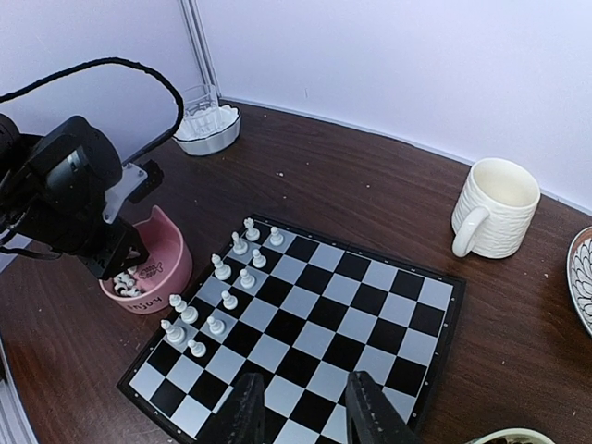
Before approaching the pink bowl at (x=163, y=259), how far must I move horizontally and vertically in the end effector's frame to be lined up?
left 0.184 metres / down 0.116 metres
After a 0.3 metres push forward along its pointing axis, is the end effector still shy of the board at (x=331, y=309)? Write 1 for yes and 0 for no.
0
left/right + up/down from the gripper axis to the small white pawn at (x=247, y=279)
left 0.060 metres / down 0.107 metres
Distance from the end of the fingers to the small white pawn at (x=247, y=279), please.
~0.249 metres
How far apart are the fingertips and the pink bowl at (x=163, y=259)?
~0.347 metres
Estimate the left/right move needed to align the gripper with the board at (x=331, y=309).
right 0.029 metres
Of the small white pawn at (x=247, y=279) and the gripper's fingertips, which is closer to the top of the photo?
the small white pawn at (x=247, y=279)
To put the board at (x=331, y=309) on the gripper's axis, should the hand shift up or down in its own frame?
down
